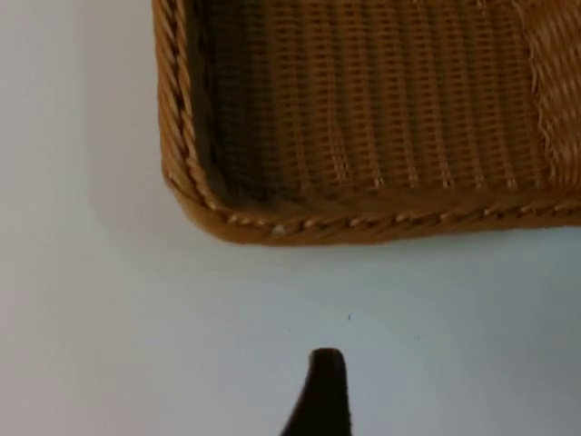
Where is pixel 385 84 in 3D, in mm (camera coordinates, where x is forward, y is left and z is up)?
(354, -58, 91)

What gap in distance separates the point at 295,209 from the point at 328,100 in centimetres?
10.3

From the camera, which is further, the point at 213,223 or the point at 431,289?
the point at 431,289

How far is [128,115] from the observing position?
1.016 ft

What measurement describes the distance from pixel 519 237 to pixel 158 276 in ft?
0.767

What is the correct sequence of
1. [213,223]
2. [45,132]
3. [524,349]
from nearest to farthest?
1. [213,223]
2. [45,132]
3. [524,349]

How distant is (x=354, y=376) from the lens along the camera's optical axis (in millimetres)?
318

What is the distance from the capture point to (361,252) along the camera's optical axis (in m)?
0.335

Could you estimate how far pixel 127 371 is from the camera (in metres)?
0.283

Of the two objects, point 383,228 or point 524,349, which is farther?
point 524,349

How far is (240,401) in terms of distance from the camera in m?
0.296

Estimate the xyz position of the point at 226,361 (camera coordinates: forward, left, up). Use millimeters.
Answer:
(299, 36, -71)

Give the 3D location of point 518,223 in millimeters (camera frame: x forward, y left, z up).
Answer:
(301, -121, 2)

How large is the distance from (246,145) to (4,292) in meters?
0.145

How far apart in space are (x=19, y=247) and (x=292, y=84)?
0.175m

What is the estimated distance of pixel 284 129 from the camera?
328 millimetres

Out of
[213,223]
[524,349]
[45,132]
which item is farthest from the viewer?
[524,349]

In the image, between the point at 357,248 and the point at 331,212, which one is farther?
the point at 357,248

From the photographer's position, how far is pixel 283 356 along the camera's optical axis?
1.011 ft

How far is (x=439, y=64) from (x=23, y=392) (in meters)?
0.310

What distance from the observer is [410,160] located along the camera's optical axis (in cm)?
34.8

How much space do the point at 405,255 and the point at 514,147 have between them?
0.108 meters

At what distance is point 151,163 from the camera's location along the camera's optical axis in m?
0.308
